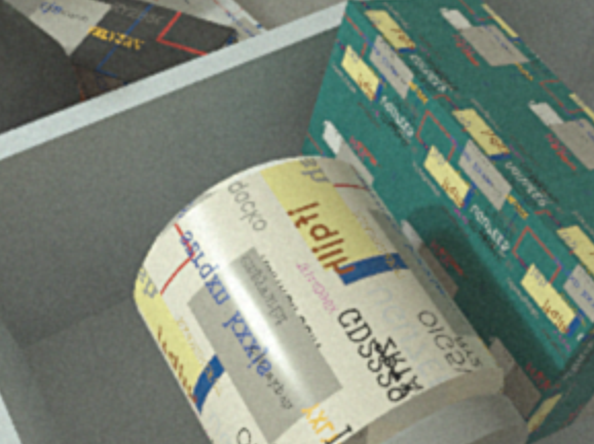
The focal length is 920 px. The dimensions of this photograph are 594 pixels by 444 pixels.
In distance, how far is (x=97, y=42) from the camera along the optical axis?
429 mm

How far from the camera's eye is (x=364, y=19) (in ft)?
1.161

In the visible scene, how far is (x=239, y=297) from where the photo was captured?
10.62 inches

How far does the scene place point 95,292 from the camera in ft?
1.457

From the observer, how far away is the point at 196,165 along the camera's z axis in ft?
1.360

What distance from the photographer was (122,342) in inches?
17.54

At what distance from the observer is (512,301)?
0.310m
